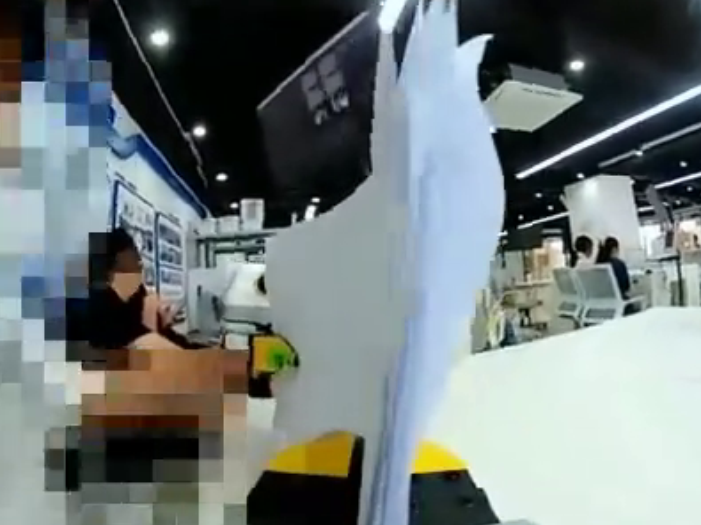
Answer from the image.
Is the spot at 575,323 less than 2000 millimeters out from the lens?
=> No.
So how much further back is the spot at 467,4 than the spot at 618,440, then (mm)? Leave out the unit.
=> 1898
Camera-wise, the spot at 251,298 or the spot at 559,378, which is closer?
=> spot at 251,298
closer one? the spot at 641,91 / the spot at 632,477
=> spot at 632,477
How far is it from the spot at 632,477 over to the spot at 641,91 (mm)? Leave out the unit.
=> 4460
